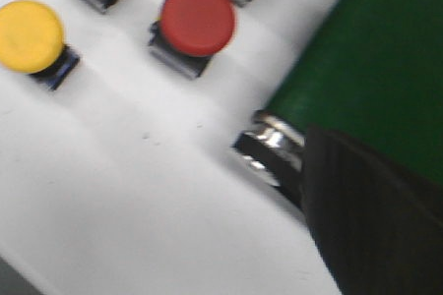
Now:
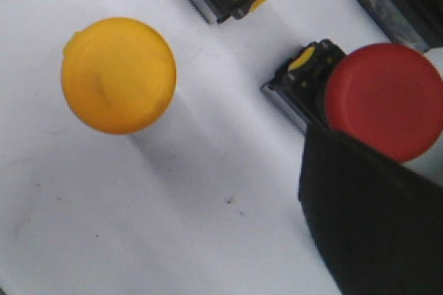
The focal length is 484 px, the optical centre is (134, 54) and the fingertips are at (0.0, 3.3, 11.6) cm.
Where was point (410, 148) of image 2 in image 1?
[215, 44]
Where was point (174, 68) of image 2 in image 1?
[61, 25]
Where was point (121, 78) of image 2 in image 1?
[26, 35]
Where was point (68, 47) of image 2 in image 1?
out of view
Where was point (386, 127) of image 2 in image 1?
[198, 33]
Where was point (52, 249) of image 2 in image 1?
[18, 199]
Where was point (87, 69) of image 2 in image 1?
[2, 34]
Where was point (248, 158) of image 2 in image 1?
[152, 103]
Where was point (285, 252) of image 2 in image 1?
[196, 166]
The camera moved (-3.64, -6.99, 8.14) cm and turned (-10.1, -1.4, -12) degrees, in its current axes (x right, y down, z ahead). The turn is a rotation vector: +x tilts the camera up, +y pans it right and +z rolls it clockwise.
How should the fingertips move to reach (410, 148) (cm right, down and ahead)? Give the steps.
Match in image 1: (215, 44)
Lens distortion: small
Without the rotation = (215, 44) rotated by (10.1, 1.4, 12) degrees = (238, -23)
Parallax in x = 238 - 410 = -172 px
Pixels from centre = 238 - 134 = 104 px
Depth = (focal length × move right - pixels from centre × move ahead) / parallax = (484 × (-3.64) - 104 × 8.14) / (-172) = (-1761.76 - 846.56) / (-172) = -2608.32 / (-172) = 15.2 cm
Right of the camera ≈ 8.5 cm
Down from the camera ≈ 2.9 cm
Offset = (right, down, depth) - fingertips = (8.5, 2.9, 15.2) - (0.0, 3.3, 11.6) = (8.5, -0.4, 3.6) cm
Between the fingers? no
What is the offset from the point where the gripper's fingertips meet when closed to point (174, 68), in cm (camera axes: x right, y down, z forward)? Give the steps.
Match in image 1: (61, 25)
Lens distortion: small
Without the rotation = (61, 25) rotated by (10.1, 1.4, 12) degrees = (88, -75)
Parallax in y = -75 - 68 = -143 px
Pixels from centre = -75 - 54 = -129 px
Depth = (focal length × move down - pixels from centre × move ahead) / parallax = (484 × (-6.99) - (-129) × 8.14) / (-143) = (-3383.16 - (-1050.06)) / (-143) = -2333.1 / (-143) = 16.3 cm
Right of the camera = (x - centre x) × depth / focal length = (174 - 134) × 16.3 / 484 = 1.3 cm
Down from the camera = (y - centre y) × depth / focal length = (68 - 54) × 16.3 / 484 = 0.5 cm
Offset = (right, down, depth) - fingertips = (1.3, 0.5, 16.3) - (0.0, 3.3, 11.6) = (1.3, -2.8, 4.7) cm
Between the fingers? no
